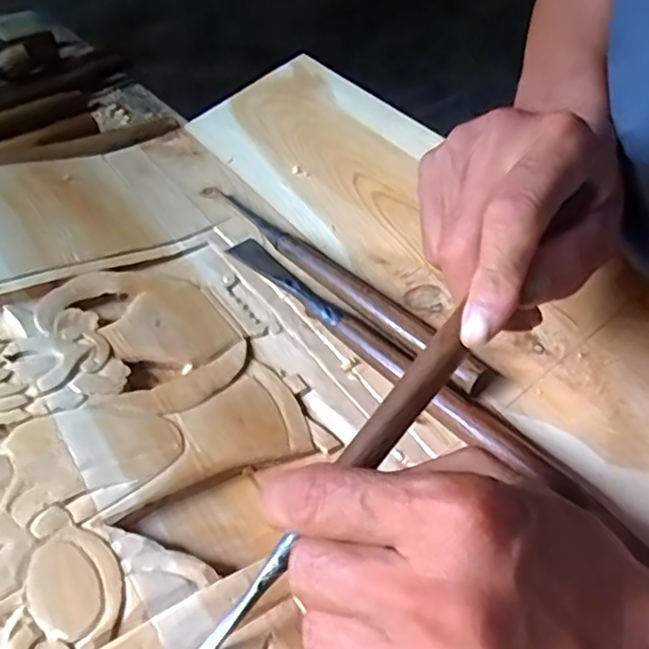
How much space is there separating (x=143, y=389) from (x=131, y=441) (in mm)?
33

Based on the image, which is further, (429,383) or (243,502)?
(243,502)

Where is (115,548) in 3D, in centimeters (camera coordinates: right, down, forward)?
(-7.7, 8.3, 24.5)

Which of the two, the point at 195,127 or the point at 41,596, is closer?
the point at 41,596

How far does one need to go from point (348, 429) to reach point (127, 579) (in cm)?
11.7

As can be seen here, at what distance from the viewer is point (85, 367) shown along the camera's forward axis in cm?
31.3

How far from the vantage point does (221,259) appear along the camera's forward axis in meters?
0.40

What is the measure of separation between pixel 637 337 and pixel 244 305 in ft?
0.70

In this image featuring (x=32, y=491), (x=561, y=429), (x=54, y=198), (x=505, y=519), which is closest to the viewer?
(x=505, y=519)

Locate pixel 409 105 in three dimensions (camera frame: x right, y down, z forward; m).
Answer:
(0.227, -0.585, 1.658)

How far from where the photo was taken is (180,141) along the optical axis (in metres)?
0.51

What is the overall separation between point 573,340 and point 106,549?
0.781ft

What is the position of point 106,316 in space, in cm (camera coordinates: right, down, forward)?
(-11.9, -0.5, 35.5)

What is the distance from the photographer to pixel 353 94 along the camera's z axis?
1.656 ft

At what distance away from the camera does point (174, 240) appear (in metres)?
0.42

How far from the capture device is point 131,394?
306mm

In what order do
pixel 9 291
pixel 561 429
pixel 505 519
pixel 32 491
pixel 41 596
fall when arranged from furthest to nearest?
pixel 9 291 > pixel 561 429 > pixel 32 491 > pixel 41 596 > pixel 505 519

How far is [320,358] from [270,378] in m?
0.03

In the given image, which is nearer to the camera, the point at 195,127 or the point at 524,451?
the point at 524,451

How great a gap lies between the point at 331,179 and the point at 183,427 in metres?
0.22

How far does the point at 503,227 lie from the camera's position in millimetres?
225

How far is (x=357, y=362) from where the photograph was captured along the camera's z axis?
0.34m

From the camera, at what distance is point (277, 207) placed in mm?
442
